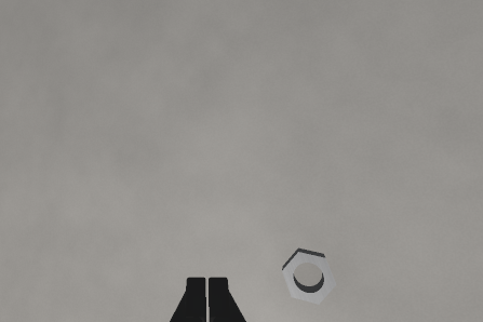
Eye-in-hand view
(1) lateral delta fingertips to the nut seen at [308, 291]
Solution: right: 4.3cm
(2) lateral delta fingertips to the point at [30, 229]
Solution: left: 10.3cm
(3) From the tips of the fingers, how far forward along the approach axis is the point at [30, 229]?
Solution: 5.6cm
